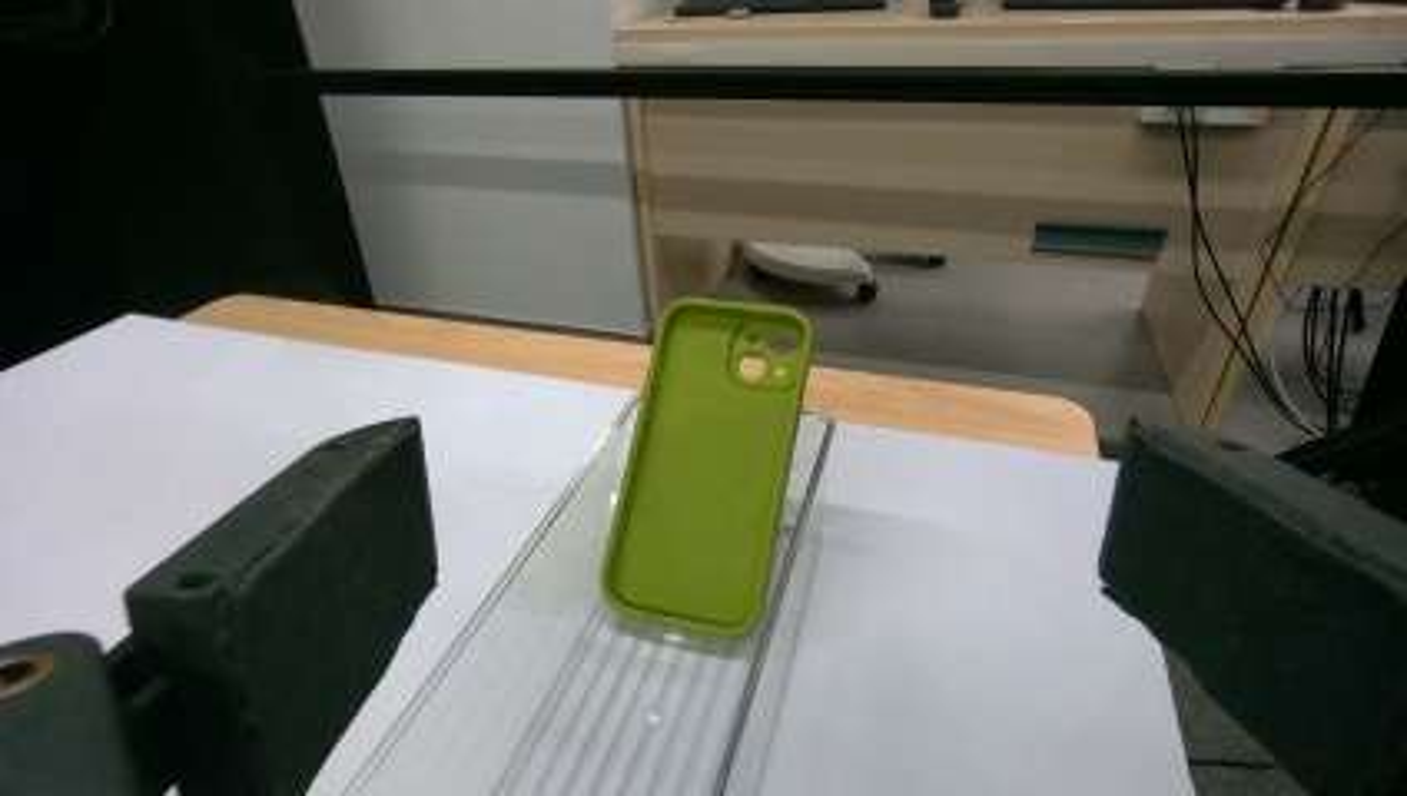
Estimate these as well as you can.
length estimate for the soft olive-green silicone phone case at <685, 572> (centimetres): 15
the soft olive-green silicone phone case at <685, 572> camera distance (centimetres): 32
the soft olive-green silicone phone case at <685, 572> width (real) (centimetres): 7
